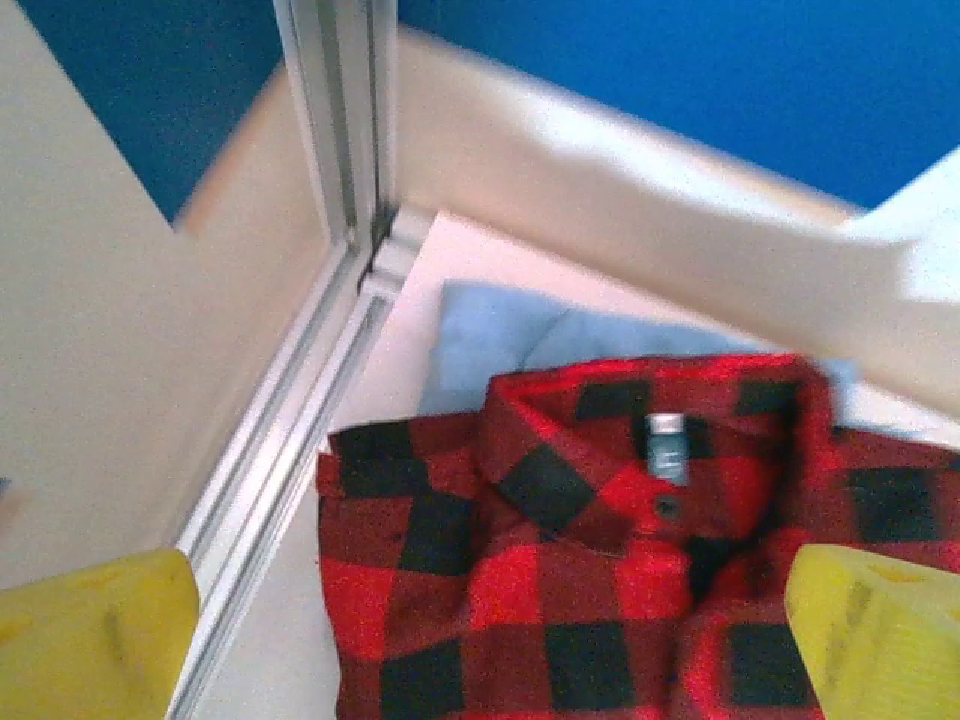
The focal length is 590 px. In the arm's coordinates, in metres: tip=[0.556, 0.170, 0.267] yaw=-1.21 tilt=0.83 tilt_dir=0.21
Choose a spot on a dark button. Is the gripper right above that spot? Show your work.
Dark button: at (668, 506)
Where the gripper would land: (428, 585)
Gap right in the picture ≈ 0.114 m
Gap up in the picture ≈ 0.033 m
Picture right, in the arm's axes = (cos(yaw), sin(yaw)) = (cos(-1.21), sin(-1.21)) = (0.353, -0.936)
Picture up, in the arm's axes = (-sin(yaw), cos(yaw)) = (0.936, 0.353)
Move = gap right × picture right + gap up × picture up = 0.114 × (0.353, -0.936) + 0.033 × (0.936, 0.353) = (0.071, -0.095) m
Goal = tip + move = (0.556, 0.170) + (0.071, -0.095) = (0.627, 0.075) m
Length of the move = √(0.071² + (-0.095)²) = 0.119 m
Lined up (within 0.02 m)? 0.119 ≥ 0.02, so no
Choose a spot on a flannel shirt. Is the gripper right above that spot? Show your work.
Flannel shirt: at (515, 573)
Where the gripper would land: (428, 585)
Gap right in the picture ≈ 0.040 m
Gap up in the picture ≈ 0.003 m
Picture right, in the arm's axes = (cos(yaw), sin(yaw)) = (cos(-1.21), sin(-1.21)) = (0.353, -0.936)
Picture up, in the arm's axes = (-sin(yaw), cos(yaw)) = (0.936, 0.353)
Move = gap right × picture right + gap up × picture up = 0.040 × (0.353, -0.936) + 0.003 × (0.936, 0.353) = (0.017, -0.036) m
Goal = tip + move = (0.556, 0.170) + (0.017, -0.036) = (0.573, 0.134) m
Length of the move = √(0.017² + (-0.036)²) = 0.040 m
Lined up (within 0.02 m)? 0.040 ≥ 0.02, so no
